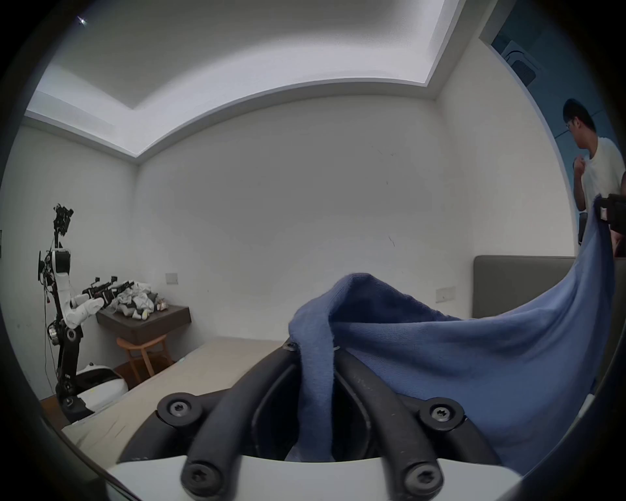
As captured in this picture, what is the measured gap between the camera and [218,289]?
126.7 cm

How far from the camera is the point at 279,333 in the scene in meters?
1.205

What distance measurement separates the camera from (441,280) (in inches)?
41.98

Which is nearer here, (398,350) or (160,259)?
(398,350)

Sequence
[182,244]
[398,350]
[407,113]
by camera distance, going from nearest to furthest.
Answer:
[398,350], [407,113], [182,244]

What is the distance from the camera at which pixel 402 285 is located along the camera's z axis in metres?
1.105

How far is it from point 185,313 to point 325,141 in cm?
174.7

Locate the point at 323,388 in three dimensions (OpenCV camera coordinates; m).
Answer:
(0.005, 0.064, 0.071)

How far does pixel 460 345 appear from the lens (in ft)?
0.352

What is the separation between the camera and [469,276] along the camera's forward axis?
1.031 meters

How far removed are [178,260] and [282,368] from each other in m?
1.695

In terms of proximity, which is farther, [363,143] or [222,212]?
[222,212]

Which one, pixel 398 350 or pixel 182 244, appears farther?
pixel 182 244

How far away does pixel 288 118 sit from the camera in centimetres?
119.9

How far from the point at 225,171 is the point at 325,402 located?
5.057 feet

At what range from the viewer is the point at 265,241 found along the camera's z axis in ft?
3.993

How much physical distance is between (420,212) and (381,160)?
43.4 cm

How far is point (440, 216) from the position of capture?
1.066 m

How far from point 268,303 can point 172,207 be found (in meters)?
1.221

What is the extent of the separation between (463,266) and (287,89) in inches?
72.60

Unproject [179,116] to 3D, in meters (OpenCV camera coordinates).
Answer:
(-1.311, -1.321, 1.170)

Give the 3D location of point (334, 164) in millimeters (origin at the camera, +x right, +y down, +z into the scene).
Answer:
(139, -586, 1159)

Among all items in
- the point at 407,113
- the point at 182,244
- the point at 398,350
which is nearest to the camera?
the point at 398,350
